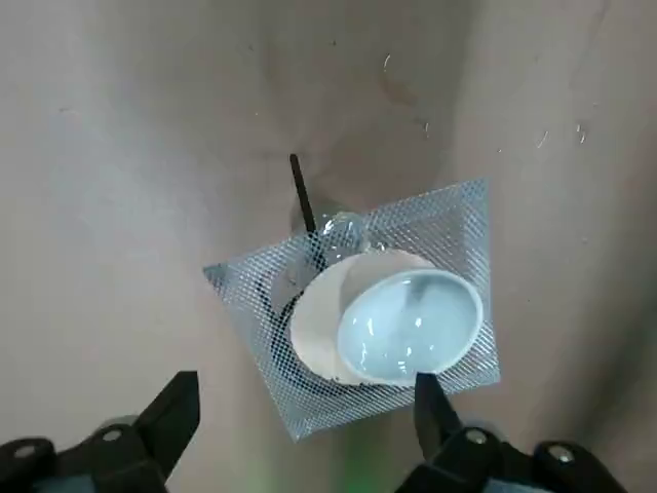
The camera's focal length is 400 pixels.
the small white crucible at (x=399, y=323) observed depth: 176 mm.
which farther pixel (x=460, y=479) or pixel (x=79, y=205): Pixel (x=79, y=205).
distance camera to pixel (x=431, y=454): 112 mm.
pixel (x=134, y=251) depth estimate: 299 mm.
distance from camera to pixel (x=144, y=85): 248 mm.
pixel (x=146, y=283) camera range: 313 mm.
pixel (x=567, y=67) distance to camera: 284 mm.
